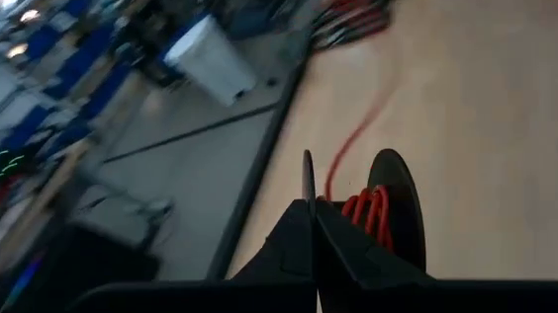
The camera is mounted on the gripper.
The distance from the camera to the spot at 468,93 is 0.346 meters.
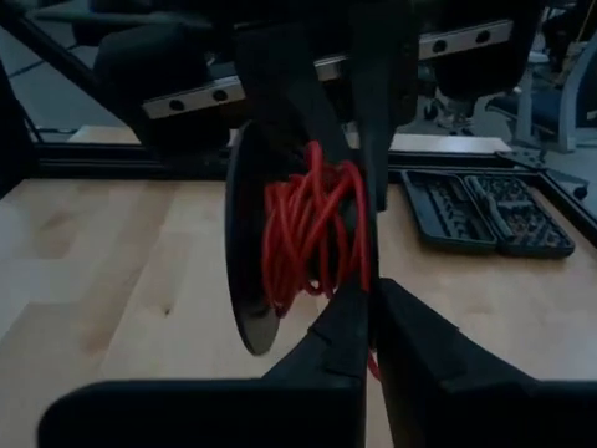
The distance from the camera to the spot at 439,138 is 0.701 meters.
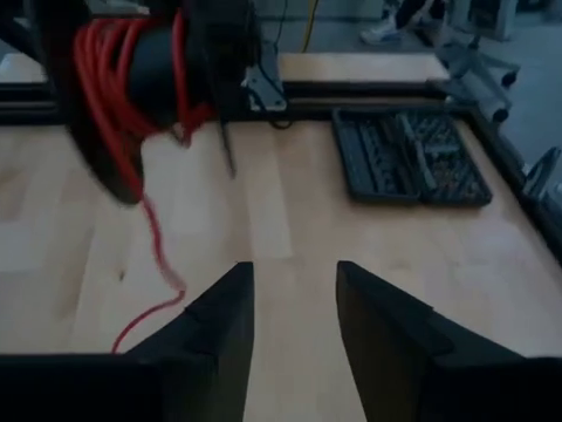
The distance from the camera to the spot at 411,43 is 2.371 meters.
